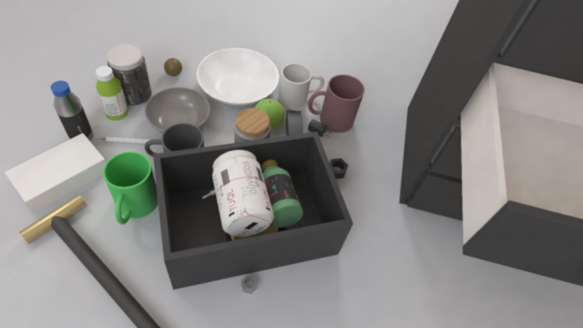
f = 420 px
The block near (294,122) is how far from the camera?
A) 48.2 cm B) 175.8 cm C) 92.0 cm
C
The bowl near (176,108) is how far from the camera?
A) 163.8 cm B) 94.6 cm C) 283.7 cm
B
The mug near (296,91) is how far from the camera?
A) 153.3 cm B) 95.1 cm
B
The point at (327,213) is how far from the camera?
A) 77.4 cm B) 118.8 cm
A
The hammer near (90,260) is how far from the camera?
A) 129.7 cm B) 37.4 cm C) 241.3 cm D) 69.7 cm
D
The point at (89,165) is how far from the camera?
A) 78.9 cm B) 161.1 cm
A
